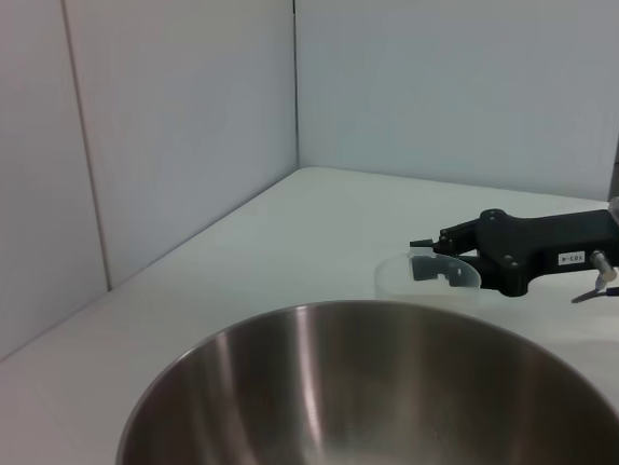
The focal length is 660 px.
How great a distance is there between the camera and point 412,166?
859 millimetres

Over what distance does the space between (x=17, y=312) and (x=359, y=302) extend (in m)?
0.283

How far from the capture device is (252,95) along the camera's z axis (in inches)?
30.58

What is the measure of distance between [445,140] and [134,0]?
1.386ft

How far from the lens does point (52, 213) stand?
0.522m

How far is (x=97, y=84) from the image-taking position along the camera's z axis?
1.780ft

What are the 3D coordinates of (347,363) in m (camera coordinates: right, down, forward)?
(0.023, 0.078, 0.393)

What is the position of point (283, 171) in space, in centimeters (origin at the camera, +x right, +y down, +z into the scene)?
(-3.5, -8.3, 88.0)

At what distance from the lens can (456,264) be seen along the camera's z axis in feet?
1.593

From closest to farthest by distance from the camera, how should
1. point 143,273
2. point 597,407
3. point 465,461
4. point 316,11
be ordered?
1. point 597,407
2. point 465,461
3. point 143,273
4. point 316,11

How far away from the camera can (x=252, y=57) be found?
0.763m

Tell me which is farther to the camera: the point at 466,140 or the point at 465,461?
the point at 466,140

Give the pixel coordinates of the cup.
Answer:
[399, 282]

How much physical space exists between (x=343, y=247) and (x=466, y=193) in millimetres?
213

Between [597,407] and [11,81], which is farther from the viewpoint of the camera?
[11,81]

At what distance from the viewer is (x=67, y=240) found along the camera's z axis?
542 millimetres

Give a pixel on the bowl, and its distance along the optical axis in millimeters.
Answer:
[388,416], 392 millimeters

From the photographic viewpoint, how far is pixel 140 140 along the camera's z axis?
1.981 feet

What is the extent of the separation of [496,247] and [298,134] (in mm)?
472
